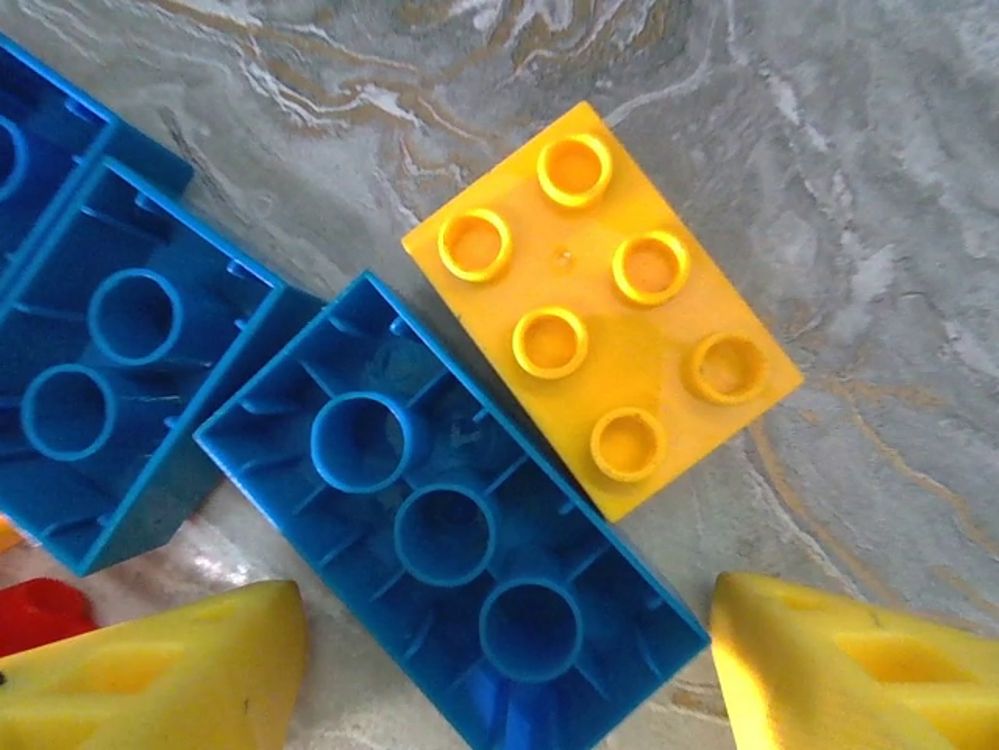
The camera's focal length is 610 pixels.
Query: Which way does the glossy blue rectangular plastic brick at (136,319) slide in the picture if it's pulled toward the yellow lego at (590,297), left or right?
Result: Right.
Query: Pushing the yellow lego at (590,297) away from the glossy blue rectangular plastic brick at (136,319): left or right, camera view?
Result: Right.
